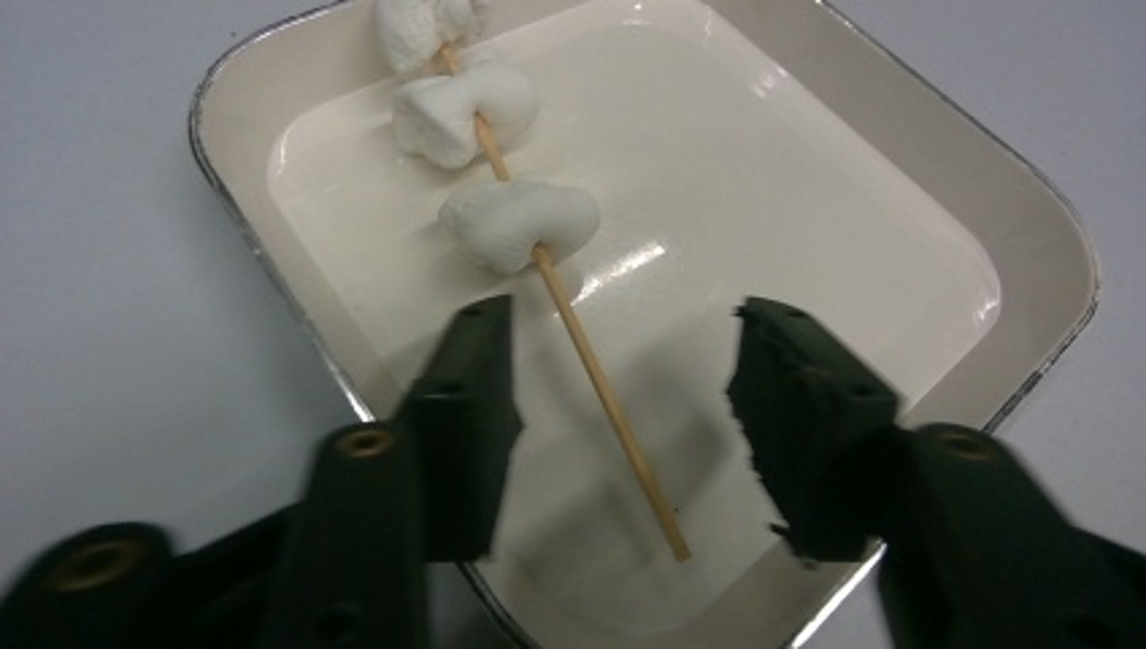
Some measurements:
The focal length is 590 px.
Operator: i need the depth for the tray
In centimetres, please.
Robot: 14.8 centimetres
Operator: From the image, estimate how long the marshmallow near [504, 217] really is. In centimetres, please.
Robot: 2.9 centimetres
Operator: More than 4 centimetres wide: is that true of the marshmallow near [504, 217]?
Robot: no
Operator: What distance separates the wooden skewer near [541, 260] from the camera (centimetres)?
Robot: 11.3 centimetres
